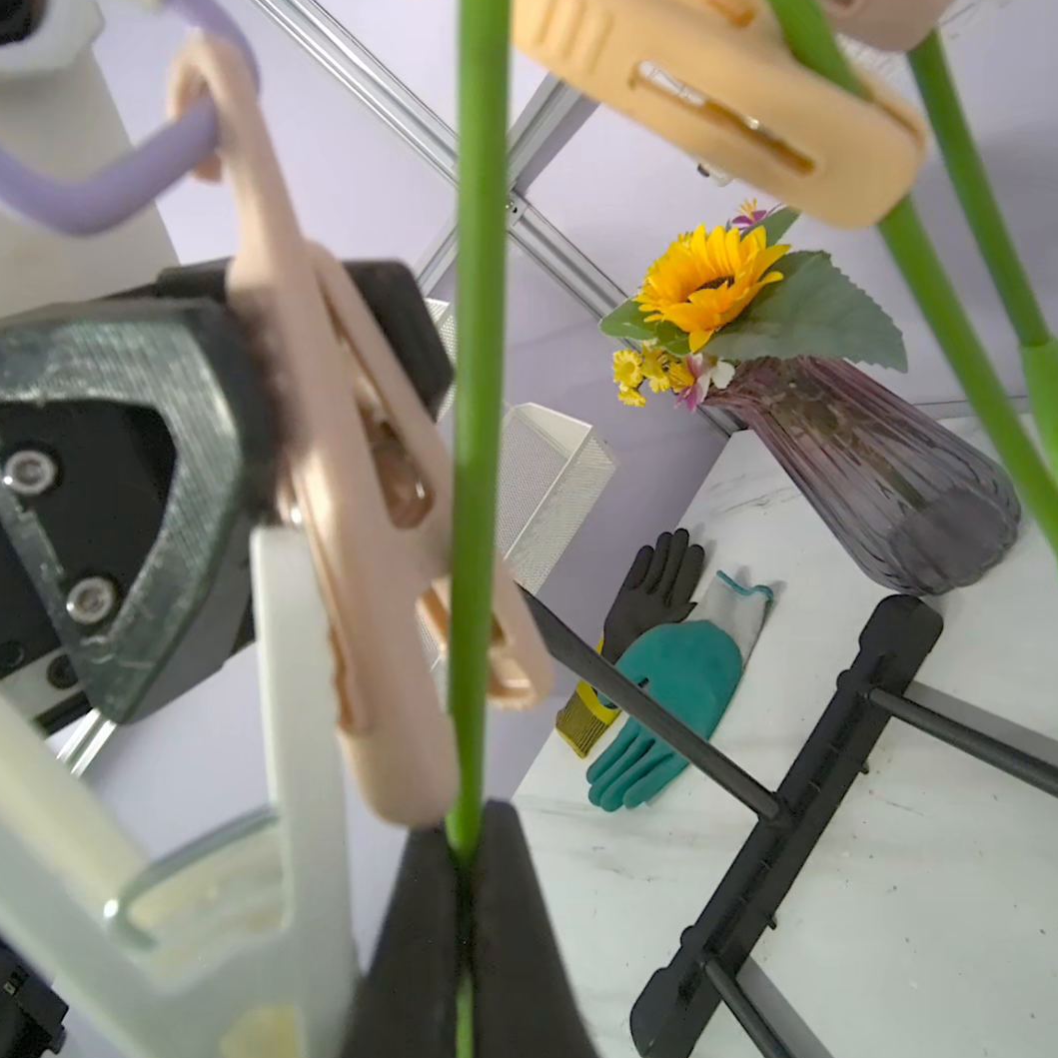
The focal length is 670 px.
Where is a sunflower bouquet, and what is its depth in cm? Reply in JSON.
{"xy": [739, 296], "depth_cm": 34.3}
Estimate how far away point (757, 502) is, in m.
0.673
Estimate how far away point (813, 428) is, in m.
0.421
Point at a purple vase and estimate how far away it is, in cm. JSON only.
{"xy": [919, 505], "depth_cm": 42.2}
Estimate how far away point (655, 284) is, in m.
0.383
